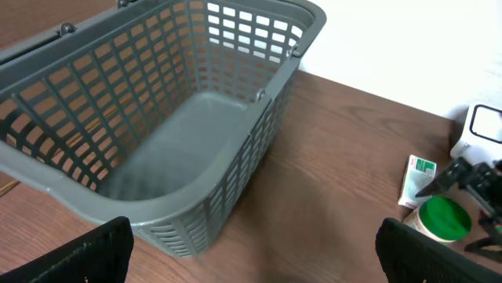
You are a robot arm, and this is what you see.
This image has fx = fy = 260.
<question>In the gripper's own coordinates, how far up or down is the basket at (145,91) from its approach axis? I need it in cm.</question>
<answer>5.3 down</answer>
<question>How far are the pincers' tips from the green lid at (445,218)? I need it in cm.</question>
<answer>42.7</answer>
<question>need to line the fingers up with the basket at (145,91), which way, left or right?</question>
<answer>left</answer>
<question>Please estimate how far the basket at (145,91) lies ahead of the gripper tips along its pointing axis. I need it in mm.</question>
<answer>397</answer>
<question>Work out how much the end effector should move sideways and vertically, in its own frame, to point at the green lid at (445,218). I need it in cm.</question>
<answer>29.7 to the right, 20.6 down</answer>
